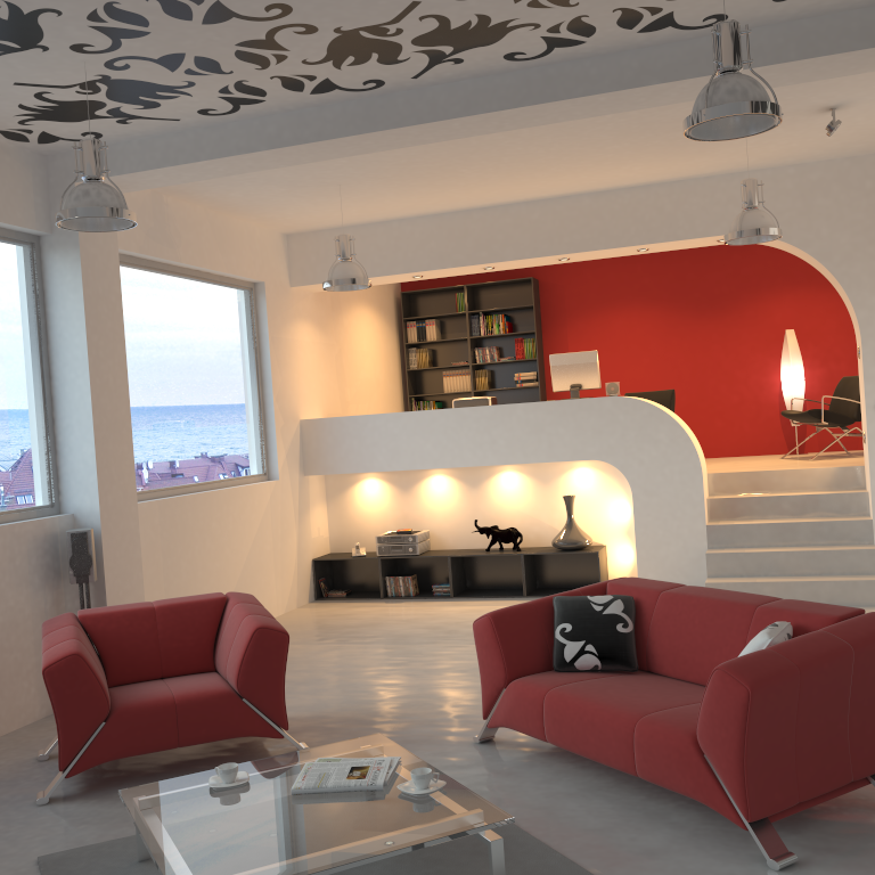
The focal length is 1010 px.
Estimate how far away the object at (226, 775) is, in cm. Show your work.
Endpoints: (208, 781), (248, 774)
Real size ≈ 15.6 cm
Apparent size = √((248 − 208)² + (781 − 774)²) = 41 px
Distance = focal length × real size ÷ apparent size = 1010 × 15.6 ÷ 41 = 384.3 cm
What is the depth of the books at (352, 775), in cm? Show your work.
Endpoints: (297, 776), (394, 771)
Real size ≈ 36.9 cm
Apparent size = √((394 − 297)² + (776 − 771)²) = 97 px
Distance = focal length × real size ÷ apparent size = 1010 × 36.9 ÷ 97 = 384.2 cm
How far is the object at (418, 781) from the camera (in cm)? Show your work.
Endpoints: (398, 784), (445, 784)
Real size ≈ 17.2 cm
Apparent size = 445 − 398 = 47 px
Distance = focal length × real size ÷ apparent size = 1010 × 17.2 ÷ 47 = 369.6 cm
